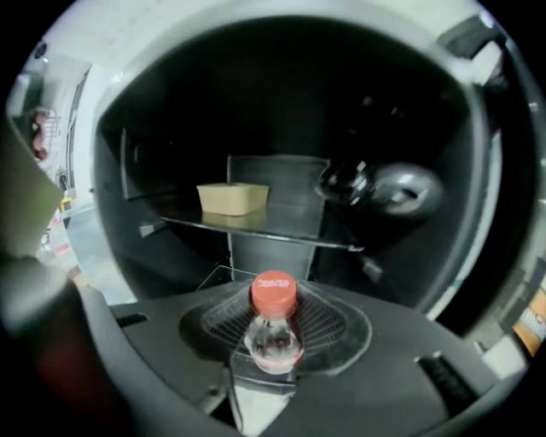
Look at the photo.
Along the viewing direction, how far away is the point at column 281, row 308? Round it. -> 0.07 m
